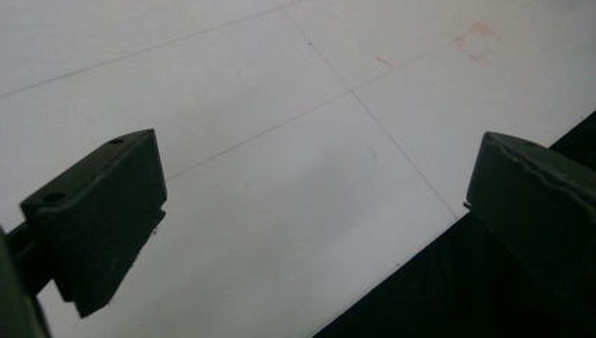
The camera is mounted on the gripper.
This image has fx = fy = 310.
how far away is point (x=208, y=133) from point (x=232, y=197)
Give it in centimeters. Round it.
4 centimeters
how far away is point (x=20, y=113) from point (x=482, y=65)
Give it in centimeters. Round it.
32 centimeters
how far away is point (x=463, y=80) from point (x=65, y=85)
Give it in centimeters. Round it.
27 centimeters
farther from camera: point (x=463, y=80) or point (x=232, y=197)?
point (x=463, y=80)
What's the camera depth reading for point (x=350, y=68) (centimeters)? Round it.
22 centimeters
